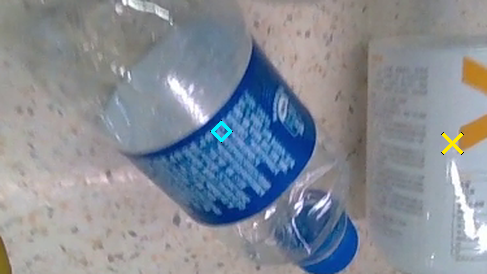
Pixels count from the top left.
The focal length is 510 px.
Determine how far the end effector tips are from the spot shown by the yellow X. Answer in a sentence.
It's 12.9 cm.
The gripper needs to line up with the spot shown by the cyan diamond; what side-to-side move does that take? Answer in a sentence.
I'd say 0.9 cm left.
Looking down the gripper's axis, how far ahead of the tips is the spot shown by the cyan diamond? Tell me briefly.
5.0 cm from the fingertips.
